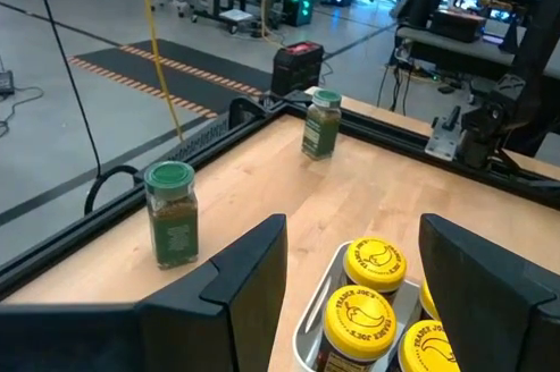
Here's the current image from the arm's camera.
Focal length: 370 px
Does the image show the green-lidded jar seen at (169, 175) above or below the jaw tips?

above

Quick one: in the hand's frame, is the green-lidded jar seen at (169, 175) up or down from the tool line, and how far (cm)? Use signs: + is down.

6.5

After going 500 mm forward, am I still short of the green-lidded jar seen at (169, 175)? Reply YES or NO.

NO

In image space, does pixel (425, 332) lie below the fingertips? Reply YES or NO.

YES

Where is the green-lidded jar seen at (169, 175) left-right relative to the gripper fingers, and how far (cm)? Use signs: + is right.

-14.9

